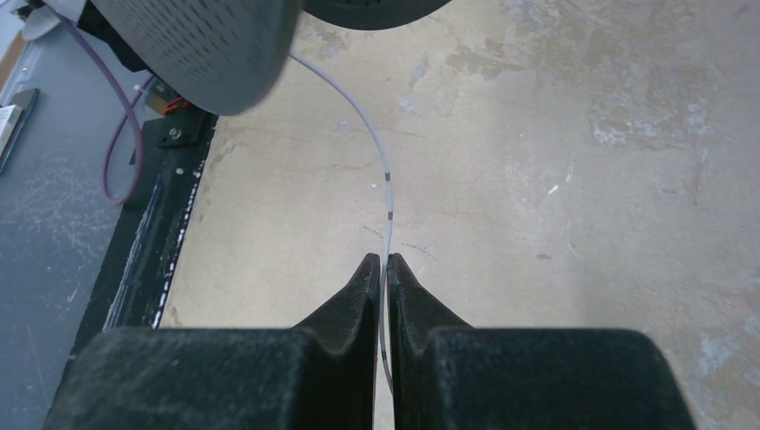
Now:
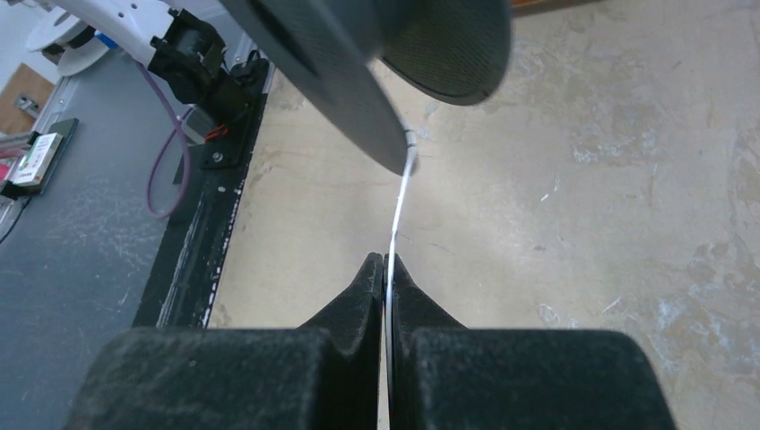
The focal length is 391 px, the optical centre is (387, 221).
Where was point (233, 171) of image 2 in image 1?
[193, 150]
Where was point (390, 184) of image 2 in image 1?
[364, 168]
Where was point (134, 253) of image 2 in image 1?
[87, 243]
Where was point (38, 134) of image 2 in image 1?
[1, 106]
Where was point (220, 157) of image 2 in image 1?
[178, 133]
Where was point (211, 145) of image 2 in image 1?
[170, 119]
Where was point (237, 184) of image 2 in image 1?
[196, 165]
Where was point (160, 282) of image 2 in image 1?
[111, 278]
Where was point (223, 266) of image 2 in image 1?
[177, 262]
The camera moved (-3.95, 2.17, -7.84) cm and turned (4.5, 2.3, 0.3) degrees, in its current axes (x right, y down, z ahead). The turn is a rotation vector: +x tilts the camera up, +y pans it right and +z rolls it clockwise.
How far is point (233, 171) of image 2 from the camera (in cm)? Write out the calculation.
Match in image 1: (193, 150)
Lens distortion: small
With the camera's turn undone = (193, 150) rotated by (-4.5, -2.3, -0.3) degrees = (175, 181)
Shift in x = 175 − 233 = -58 px
Pixels from centre = 175 − 387 = -212 px
Depth = (focal length × move right − pixels from centre × move ahead) ÷ shift = (391 × (-3.95) − (-212) × (-7.84)) ÷ (-58) = (-1544.45 − 1662.08) ÷ (-58) = -3206.53 ÷ (-58) = 55.3 cm
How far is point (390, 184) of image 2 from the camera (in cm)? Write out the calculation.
Match in image 1: (364, 168)
Lens distortion: small
With the camera's turn undone = (364, 168) rotated by (-4.5, -2.3, -0.3) degrees = (348, 199)
Shift in x = 348 − 390 = -42 px
Pixels from centre = 348 − 387 = -39 px
Depth = (focal length × move right − pixels from centre × move ahead) ÷ shift = (391 × (-3.95) − (-39) × (-7.84)) ÷ (-42) = (-1544.45 − 305.76) ÷ (-42) = -1850.21 ÷ (-42) = 44.1 cm
